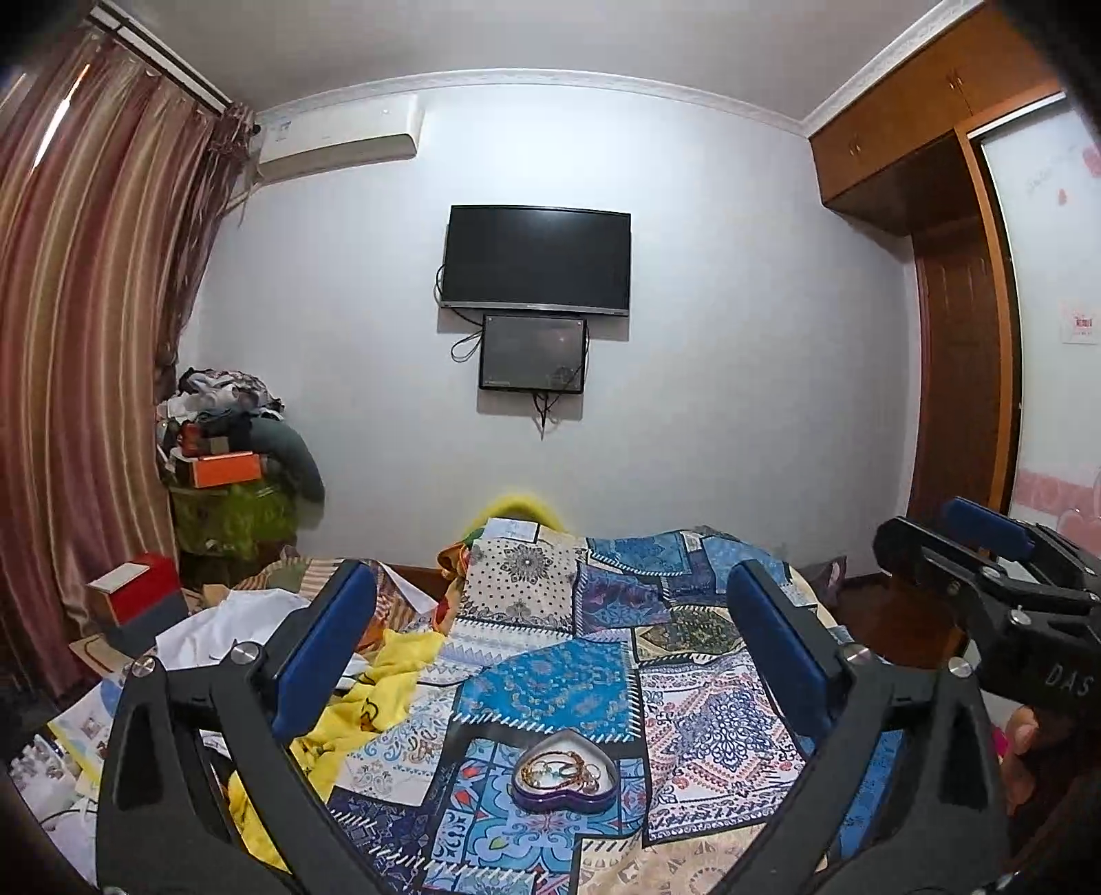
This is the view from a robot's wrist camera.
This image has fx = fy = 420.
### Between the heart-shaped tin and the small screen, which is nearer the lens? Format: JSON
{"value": "heart-shaped tin"}

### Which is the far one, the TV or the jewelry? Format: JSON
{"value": "TV"}

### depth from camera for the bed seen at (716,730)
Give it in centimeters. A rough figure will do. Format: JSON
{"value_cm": 35}

